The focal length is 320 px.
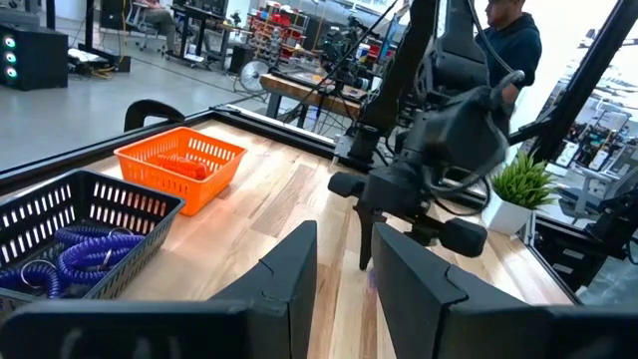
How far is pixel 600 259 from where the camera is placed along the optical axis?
717mm

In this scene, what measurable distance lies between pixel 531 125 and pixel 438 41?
0.407m

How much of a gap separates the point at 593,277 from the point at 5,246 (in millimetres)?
1021

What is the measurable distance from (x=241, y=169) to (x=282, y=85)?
934 mm

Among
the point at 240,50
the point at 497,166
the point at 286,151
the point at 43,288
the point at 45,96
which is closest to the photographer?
the point at 43,288

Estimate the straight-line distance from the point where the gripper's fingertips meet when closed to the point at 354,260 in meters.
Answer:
0.313

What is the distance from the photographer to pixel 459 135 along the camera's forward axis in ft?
0.953

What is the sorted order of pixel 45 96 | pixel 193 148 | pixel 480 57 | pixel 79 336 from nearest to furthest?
pixel 79 336 → pixel 480 57 → pixel 193 148 → pixel 45 96

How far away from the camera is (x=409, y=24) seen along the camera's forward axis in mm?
559

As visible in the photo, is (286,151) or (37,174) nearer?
(37,174)

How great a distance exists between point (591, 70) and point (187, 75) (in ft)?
14.997

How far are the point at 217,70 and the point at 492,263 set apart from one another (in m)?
4.183

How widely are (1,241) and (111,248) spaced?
0.253 ft

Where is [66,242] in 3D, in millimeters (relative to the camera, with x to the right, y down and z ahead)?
(-234, 55, 292)

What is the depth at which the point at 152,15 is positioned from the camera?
367.6 cm

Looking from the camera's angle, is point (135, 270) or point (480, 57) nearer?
point (135, 270)

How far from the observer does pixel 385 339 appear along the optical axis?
0.304 metres

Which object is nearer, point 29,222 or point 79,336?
point 79,336

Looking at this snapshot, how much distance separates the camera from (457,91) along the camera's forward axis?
1.184 ft

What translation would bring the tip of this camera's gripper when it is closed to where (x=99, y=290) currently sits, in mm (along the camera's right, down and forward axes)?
(-159, 53, 104)

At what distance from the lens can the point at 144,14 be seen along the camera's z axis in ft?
12.034

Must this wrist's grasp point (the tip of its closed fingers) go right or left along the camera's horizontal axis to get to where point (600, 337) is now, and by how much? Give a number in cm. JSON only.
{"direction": "right", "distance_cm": 2.1}

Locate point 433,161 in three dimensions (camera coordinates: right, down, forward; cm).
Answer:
(11.2, -2.2, 32.5)

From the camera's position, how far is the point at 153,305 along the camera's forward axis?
35 mm

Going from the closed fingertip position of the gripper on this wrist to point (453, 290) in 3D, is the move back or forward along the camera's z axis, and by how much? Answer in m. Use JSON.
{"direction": "back", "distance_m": 0.046}

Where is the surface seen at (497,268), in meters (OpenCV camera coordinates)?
(0.280, 0.136, 0.509)

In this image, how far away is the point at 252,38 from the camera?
11.264 ft
